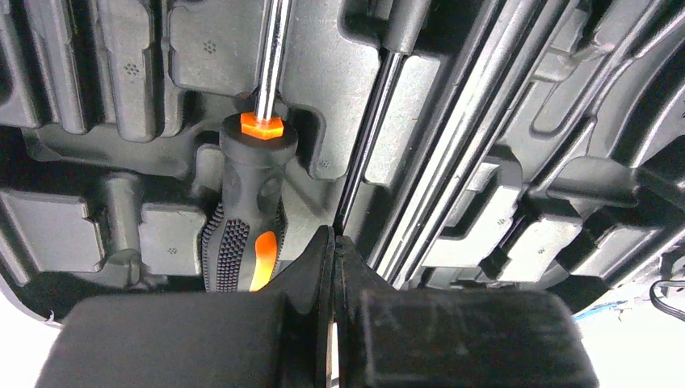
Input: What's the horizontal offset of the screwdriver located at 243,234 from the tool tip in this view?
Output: left: 0.032 metres
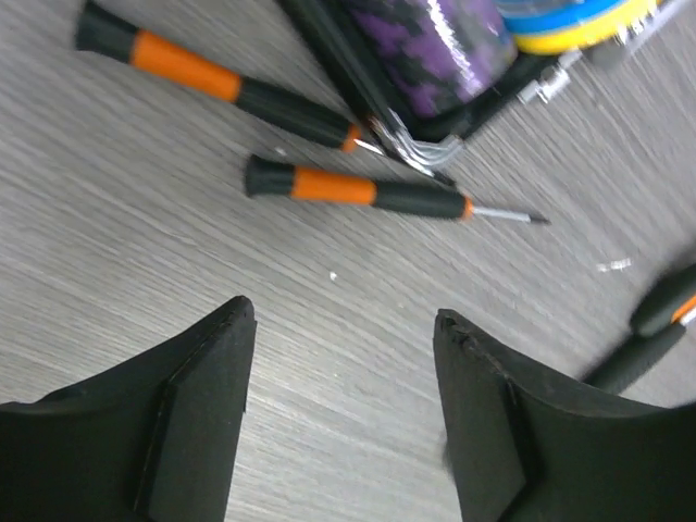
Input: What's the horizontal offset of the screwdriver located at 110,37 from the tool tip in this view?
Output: left: 0.068 metres
